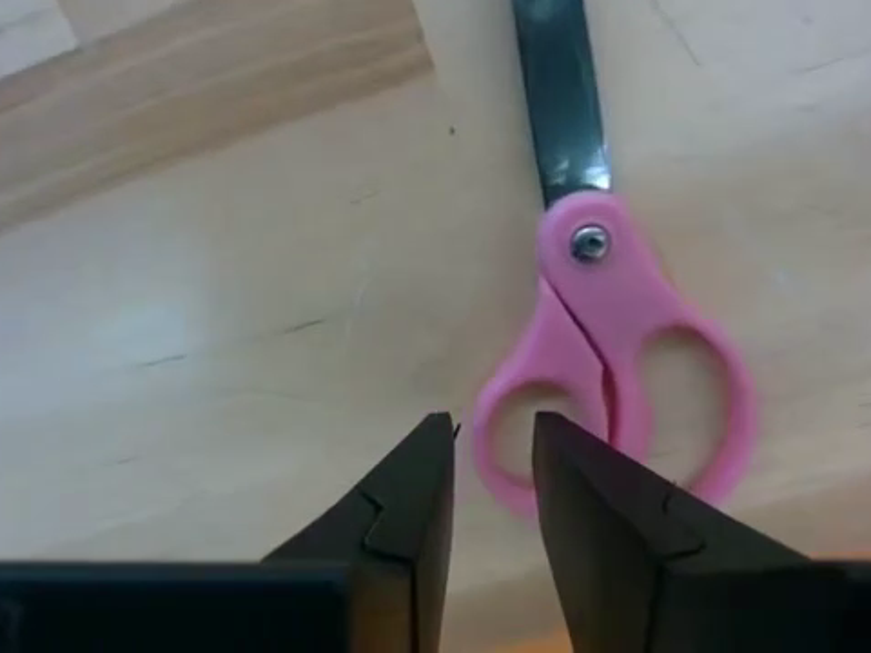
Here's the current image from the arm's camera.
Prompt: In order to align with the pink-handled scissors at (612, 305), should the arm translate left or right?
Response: right

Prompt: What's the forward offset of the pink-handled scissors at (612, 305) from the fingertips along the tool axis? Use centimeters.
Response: 0.8 cm

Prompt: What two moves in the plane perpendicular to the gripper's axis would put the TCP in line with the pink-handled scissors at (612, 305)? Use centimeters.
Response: 2.2 cm right and 2.3 cm up

